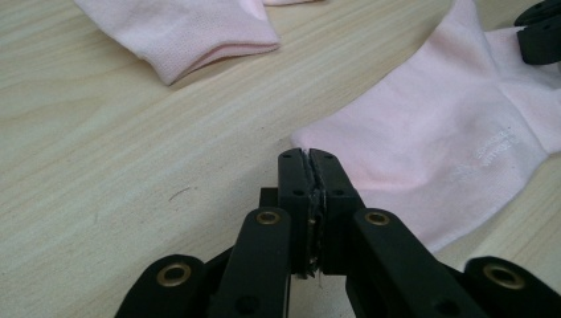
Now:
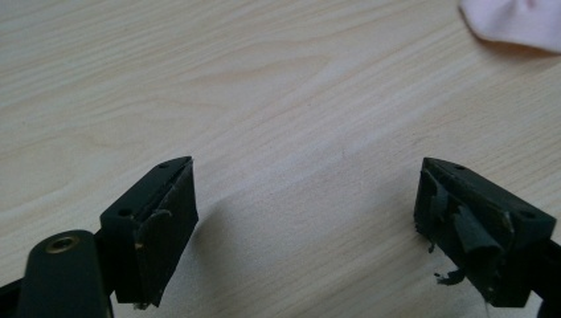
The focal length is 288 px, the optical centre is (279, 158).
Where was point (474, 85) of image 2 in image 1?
[243, 128]
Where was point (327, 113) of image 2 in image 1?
[87, 169]
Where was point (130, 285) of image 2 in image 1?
on the gripper
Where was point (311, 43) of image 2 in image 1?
[87, 82]
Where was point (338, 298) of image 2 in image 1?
out of view
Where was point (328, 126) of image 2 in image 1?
[85, 185]
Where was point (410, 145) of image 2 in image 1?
[167, 200]
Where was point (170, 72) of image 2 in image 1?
out of view
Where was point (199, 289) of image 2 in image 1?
out of view
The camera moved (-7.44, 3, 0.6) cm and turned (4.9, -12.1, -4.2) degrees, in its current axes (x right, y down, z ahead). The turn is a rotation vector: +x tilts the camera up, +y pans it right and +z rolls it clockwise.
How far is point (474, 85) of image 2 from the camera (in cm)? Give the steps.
Match in image 1: (243, 128)
Lens distortion: small
Without the rotation = (243, 128) rotated by (-4.9, 12.1, 4.2) degrees = (305, 153)
Parallax in x = 305 − 474 = -169 px
Pixels from centre = 305 − 279 = 26 px
Depth = (focal length × move right − pixels from centre × move ahead) ÷ parallax = (288 × (-7.44) − 26 × 0.6) ÷ (-169) = (-2142.72 − 15.6) ÷ (-169) = -2158.32 ÷ (-169) = 12.8 cm
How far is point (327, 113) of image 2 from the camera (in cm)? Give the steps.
Match in image 1: (87, 169)
Lens distortion: small
Without the rotation = (87, 169) rotated by (-4.9, 12.1, 4.2) degrees = (163, 181)
Parallax in x = 163 − 327 = -164 px
Pixels from centre = 163 − 279 = -116 px
Depth = (focal length × move right − pixels from centre × move ahead) ÷ parallax = (288 × (-7.44) − (-116) × 0.6) ÷ (-164) = (-2142.72 − (-69.6)) ÷ (-164) = -2073.12 ÷ (-164) = 12.6 cm
